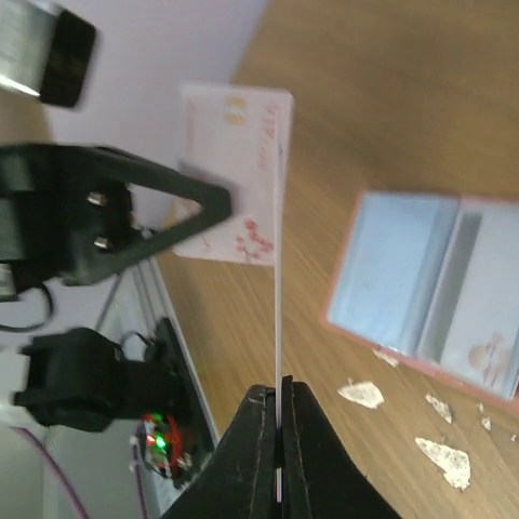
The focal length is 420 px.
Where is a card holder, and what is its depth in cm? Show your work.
Position in the image: (444, 278)
Edge pixels: (449, 383), (505, 201)
Size in the image = √((505 − 449)² + (383 − 201)²) = 190 px
Physical size ≈ 10.1 cm
Distance from the camera = focal length × physical size / size in the image = 420 × 10.1 / 190 = 22.3 cm
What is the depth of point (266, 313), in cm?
37.8
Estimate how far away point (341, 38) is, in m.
0.385
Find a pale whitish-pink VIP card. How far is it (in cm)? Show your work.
Position in the image: (236, 127)
Edge pixels: (224, 259), (238, 87)
Size in the image = √((238 − 224)² + (259 − 87)²) = 173 px
Physical size ≈ 8.4 cm
Distance from the camera = focal length × physical size / size in the image = 420 × 8.4 / 173 = 20.4 cm
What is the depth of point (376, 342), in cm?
26.4
